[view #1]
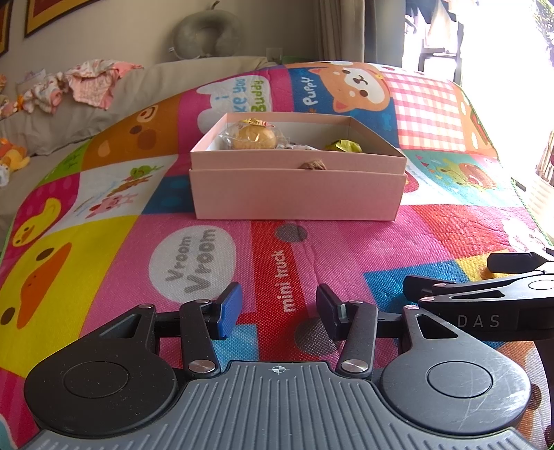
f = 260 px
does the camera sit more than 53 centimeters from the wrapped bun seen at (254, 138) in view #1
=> No.
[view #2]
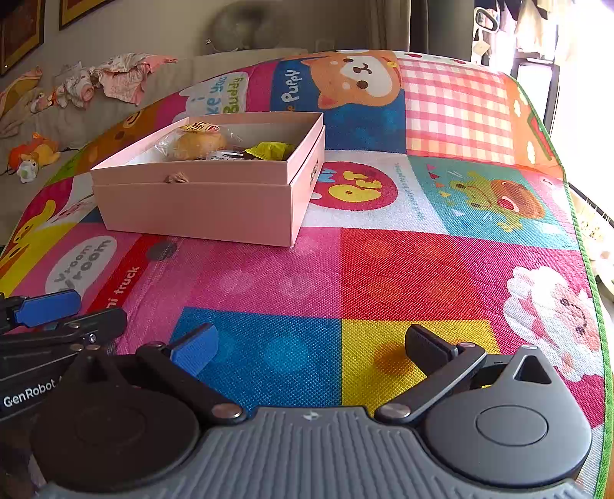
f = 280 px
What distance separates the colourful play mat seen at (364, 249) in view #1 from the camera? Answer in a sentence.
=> I'd say 21.0 centimeters.
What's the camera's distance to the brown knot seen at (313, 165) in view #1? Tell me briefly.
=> 21.0 centimeters or so.
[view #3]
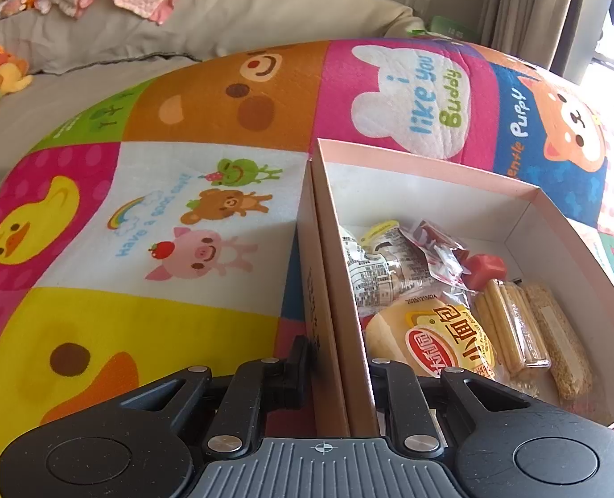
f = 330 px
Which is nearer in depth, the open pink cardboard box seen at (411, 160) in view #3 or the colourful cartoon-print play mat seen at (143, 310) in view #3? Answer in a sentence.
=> The colourful cartoon-print play mat is the nearer one.
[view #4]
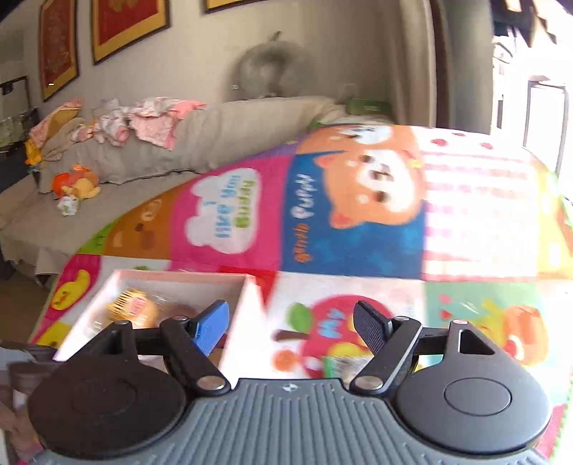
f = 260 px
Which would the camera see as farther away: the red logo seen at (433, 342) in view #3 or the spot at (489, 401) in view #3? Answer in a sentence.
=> The red logo seen at (433, 342) in view #3 is more distant.
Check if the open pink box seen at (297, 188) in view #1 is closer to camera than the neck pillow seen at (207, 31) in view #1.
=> Yes.
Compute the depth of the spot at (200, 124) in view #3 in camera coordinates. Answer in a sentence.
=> Its depth is about 30.2 centimeters.
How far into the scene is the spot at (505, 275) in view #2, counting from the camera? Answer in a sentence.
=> It's roughly 19.6 centimeters from the lens.
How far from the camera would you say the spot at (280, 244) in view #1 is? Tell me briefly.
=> Roughly 21.4 centimeters from the viewpoint.
